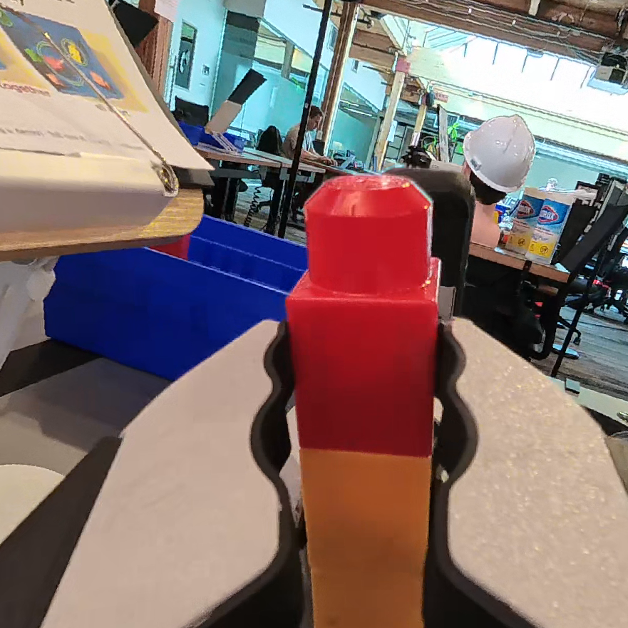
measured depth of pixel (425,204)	11.9 centimetres.
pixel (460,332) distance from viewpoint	11.7 centimetres.
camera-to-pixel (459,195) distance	24.6 centimetres.
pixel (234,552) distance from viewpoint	7.1 centimetres.
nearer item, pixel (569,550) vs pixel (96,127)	Pixel (569,550).
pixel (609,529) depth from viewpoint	7.0 centimetres.
